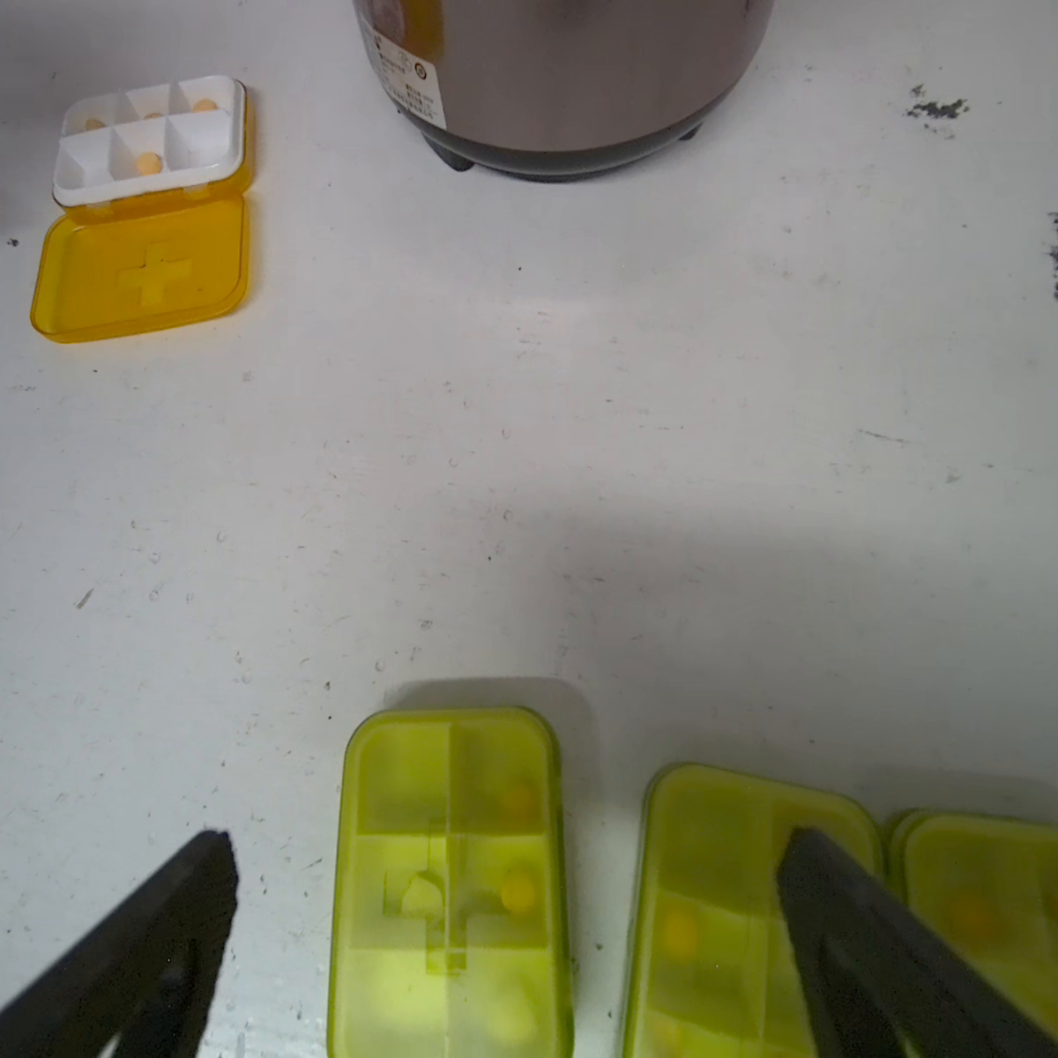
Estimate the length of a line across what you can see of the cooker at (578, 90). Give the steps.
Real size ~ 14.8 cm
Endpoints: (383, 90), (731, 90)
Size in the image = 731 - 383 = 348 px
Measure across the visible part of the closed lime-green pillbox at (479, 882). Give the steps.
Real size ~ 6.9 cm
Endpoints: (335, 882), (563, 882)
Size in the image = 563 - 335 = 228 px
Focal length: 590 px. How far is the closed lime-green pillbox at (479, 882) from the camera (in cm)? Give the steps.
Depth = focal length * real size / size in the image = 590 * 6.9 / 228 = 17.9 cm
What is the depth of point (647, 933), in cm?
17.1
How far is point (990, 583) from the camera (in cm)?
21.3
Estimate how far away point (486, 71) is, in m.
0.221
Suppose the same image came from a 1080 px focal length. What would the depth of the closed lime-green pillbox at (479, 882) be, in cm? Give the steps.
Depth = focal length * real size / size in the image = 1080 * 6.9 / 228 = 32.7 cm
